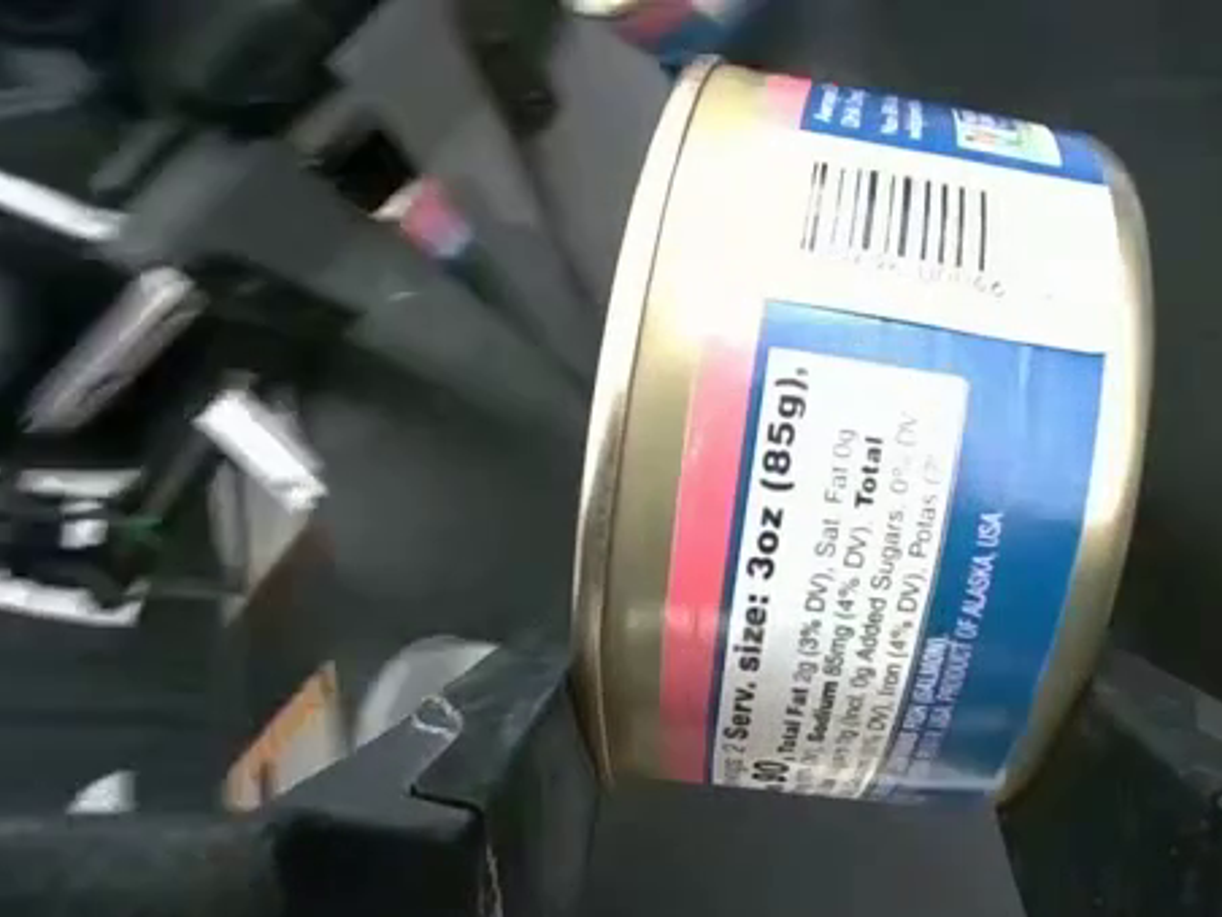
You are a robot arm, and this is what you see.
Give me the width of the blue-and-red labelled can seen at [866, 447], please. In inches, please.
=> 1.8in, roughly.
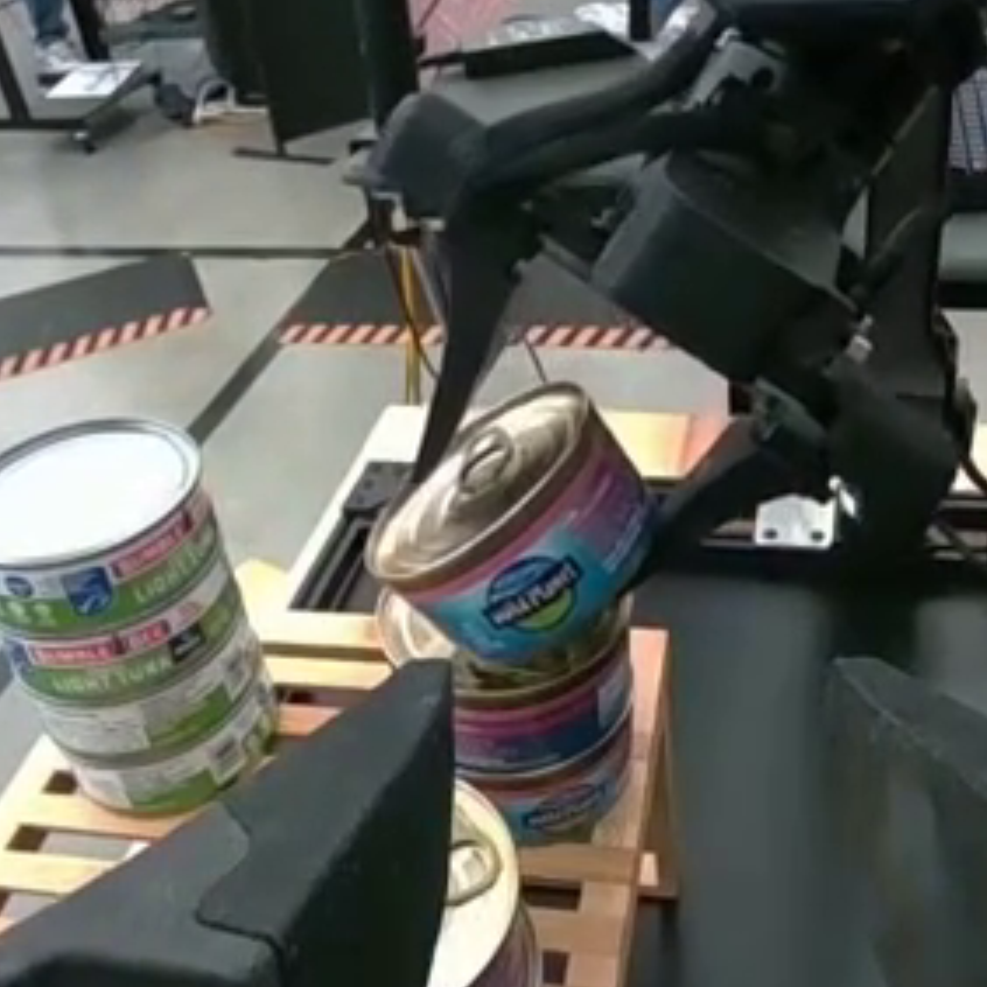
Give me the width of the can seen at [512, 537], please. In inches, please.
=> 3.0in, roughly.
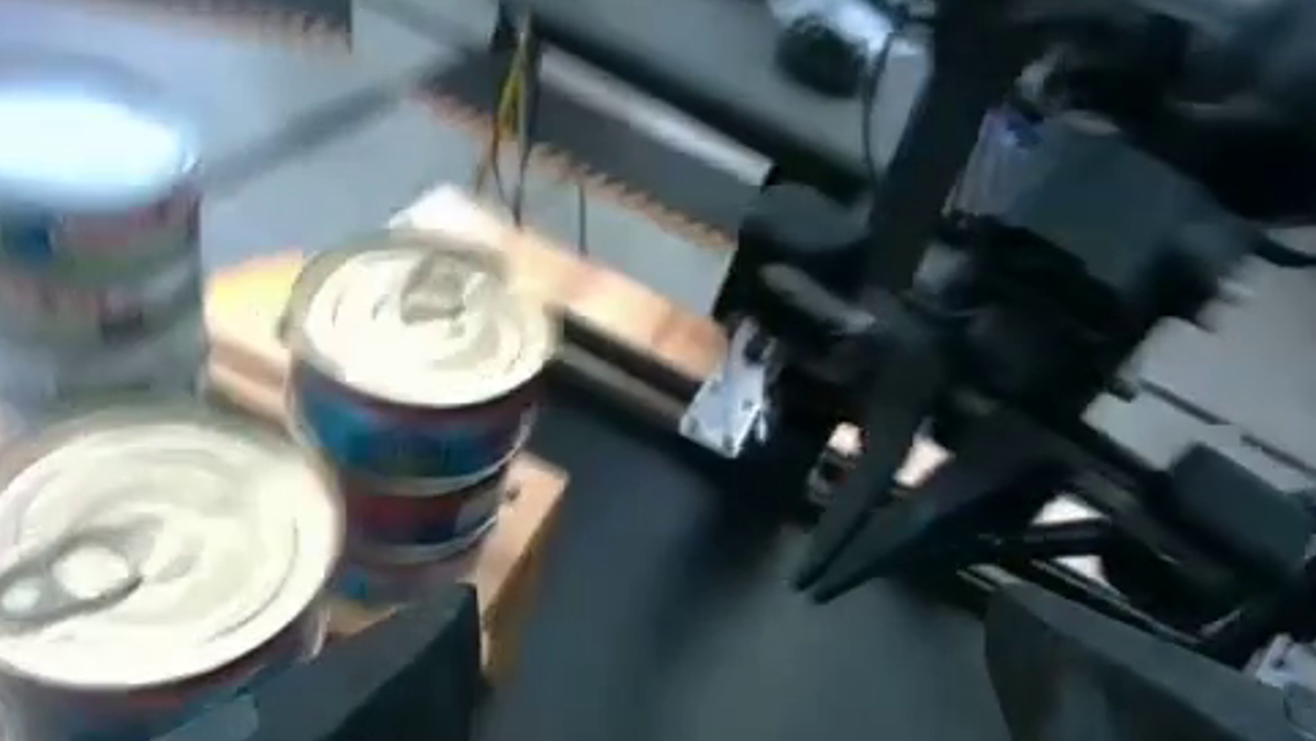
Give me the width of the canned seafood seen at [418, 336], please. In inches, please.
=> 3.0in, roughly.
